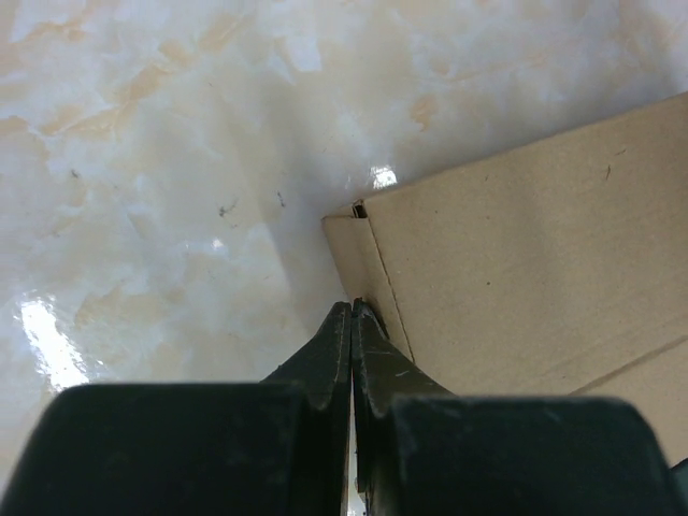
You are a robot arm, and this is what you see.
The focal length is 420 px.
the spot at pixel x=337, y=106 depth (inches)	6.9
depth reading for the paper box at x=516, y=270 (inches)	5.6
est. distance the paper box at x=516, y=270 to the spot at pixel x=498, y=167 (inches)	1.4
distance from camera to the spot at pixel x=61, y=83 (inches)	5.9
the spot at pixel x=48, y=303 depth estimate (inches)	6.1
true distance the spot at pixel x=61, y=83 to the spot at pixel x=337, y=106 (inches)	4.0
